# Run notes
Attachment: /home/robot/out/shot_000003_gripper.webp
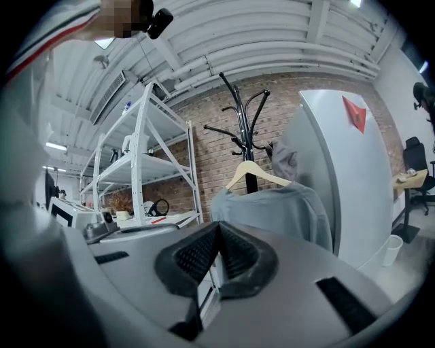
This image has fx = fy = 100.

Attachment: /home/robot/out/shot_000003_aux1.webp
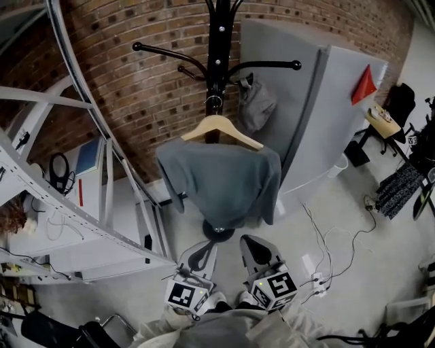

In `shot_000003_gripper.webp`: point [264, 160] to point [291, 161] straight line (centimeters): 56.1
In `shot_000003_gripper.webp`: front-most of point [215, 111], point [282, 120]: point [282, 120]
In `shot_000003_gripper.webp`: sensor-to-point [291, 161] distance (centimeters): 37.6
